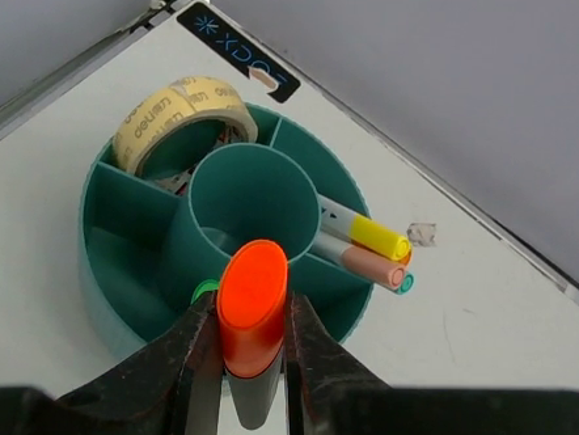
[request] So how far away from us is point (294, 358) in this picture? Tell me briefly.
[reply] Somewhere near 9.7 cm.
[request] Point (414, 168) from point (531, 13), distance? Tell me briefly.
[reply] The distance is about 15.4 cm.
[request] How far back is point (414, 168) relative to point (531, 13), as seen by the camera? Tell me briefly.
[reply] Depth difference is 11.6 cm.
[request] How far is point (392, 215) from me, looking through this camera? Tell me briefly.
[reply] It's 41.3 cm away.
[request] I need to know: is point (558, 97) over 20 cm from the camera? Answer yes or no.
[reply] yes
